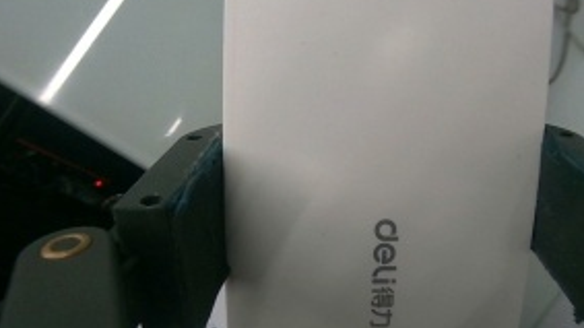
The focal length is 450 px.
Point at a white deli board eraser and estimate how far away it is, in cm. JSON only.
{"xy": [386, 29], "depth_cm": 8.2}
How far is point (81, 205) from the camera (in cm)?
162.2
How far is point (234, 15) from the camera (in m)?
0.08
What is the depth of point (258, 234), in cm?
8.5
